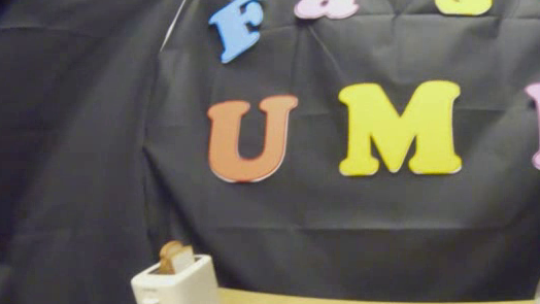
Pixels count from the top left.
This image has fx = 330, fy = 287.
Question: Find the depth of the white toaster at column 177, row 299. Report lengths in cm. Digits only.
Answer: 56.6

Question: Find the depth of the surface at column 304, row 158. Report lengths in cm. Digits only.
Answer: 102.4

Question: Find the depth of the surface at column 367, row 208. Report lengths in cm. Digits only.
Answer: 91.5

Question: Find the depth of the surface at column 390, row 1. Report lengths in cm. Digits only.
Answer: 101.4

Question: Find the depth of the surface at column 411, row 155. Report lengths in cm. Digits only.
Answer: 89.0

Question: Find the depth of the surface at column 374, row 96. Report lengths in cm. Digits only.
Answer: 96.4

